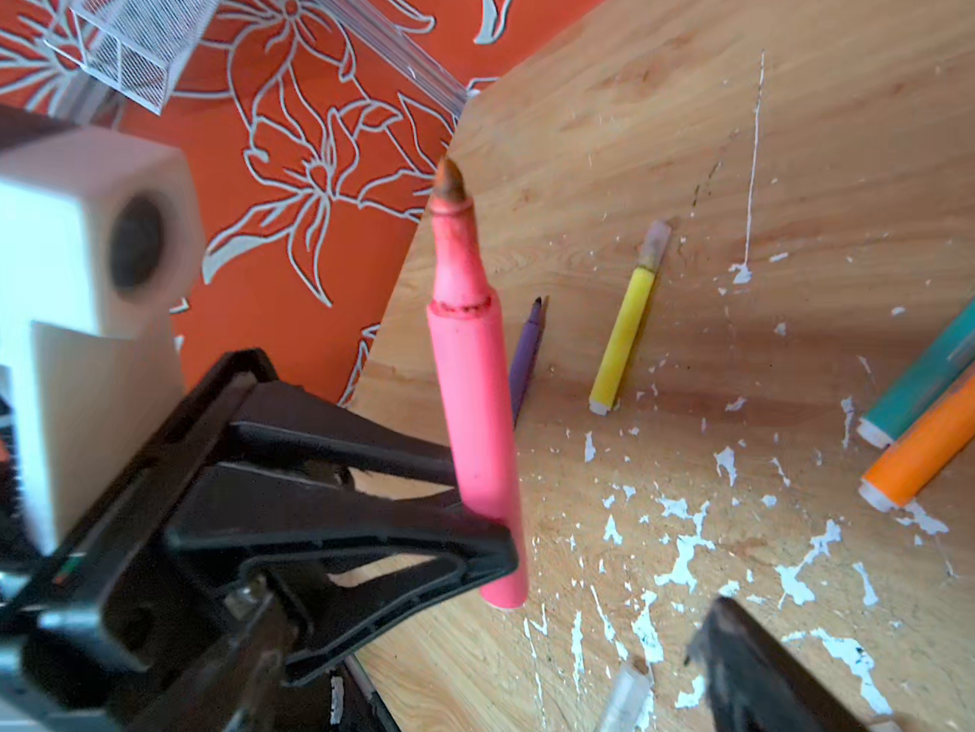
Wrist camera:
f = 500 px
To look directly at the yellow pen at 651,255, should a person facing the camera head-on turn left or right? Left
Should a centred tool travel towards or away from the left side of the frame to grab the yellow pen at 651,255? Away from
